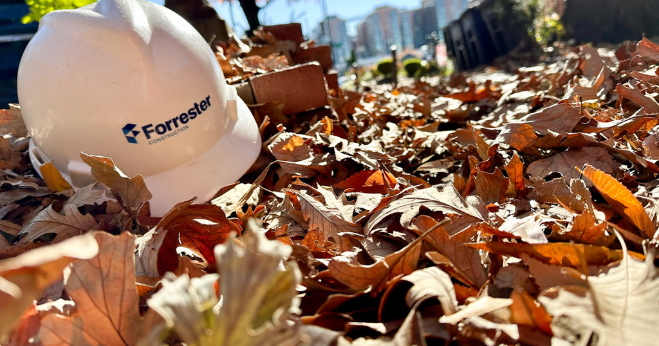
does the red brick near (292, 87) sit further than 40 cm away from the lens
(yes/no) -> Yes.
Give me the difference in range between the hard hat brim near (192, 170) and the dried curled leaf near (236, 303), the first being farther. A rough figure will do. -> 38 cm.
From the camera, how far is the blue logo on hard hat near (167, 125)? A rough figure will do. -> 65 cm.
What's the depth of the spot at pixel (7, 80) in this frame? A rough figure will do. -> 106 cm.
